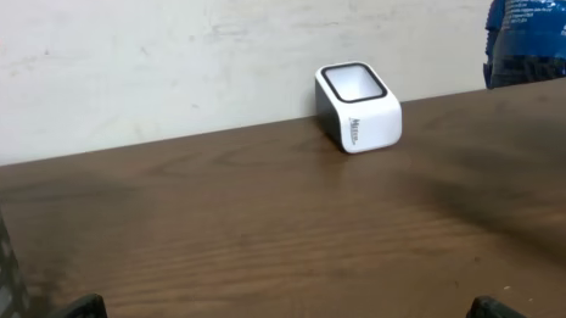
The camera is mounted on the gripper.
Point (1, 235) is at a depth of 23.2 centimeters.
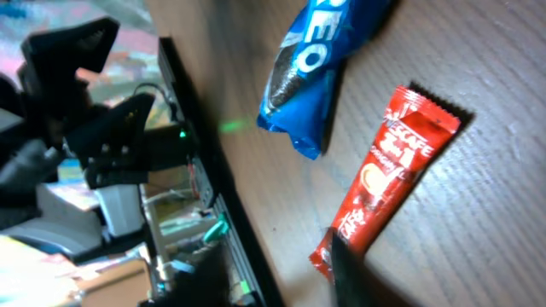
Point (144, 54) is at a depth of 92.8 centimeters.
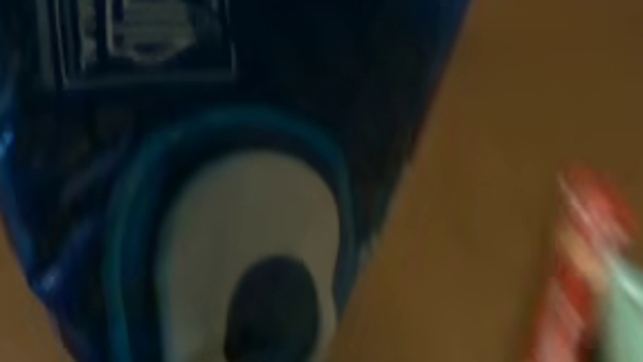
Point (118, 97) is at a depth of 7.0 centimeters.
